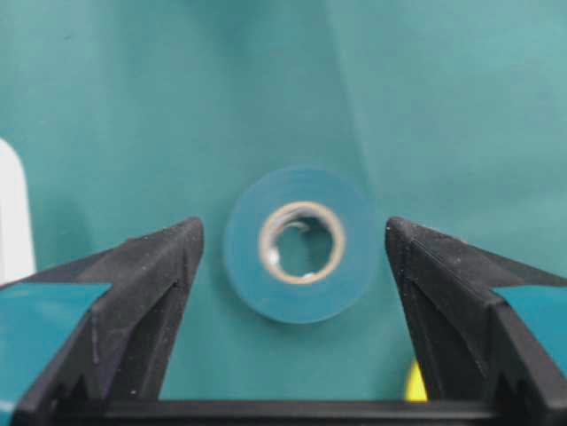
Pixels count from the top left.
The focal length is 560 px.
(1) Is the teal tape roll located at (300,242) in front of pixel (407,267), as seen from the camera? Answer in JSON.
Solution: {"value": false}
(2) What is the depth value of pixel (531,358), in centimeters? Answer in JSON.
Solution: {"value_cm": 9}
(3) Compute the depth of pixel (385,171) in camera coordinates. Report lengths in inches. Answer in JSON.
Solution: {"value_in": 11}
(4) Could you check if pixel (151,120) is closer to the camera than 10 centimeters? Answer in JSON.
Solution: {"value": false}
